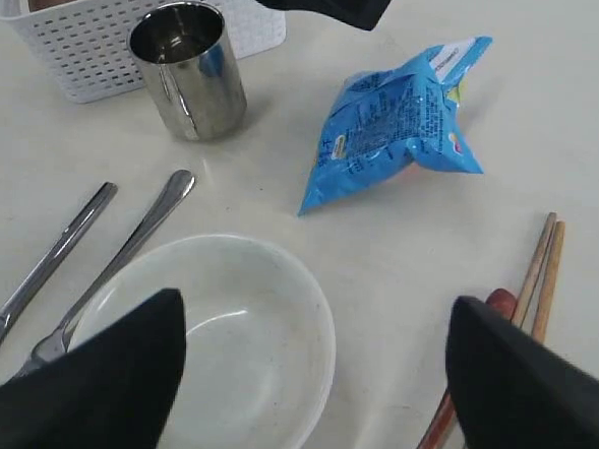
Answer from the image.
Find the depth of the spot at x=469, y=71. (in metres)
Roughly 0.391 m from the viewpoint.
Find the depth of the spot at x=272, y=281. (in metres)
Roughly 0.276 m from the viewpoint.
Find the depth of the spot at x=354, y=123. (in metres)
Roughly 0.326 m from the viewpoint.
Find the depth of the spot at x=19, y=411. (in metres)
Roughly 0.066 m from the viewpoint.
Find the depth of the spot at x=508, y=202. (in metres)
Roughly 0.325 m from the viewpoint.
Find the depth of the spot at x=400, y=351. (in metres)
Roughly 0.286 m from the viewpoint.
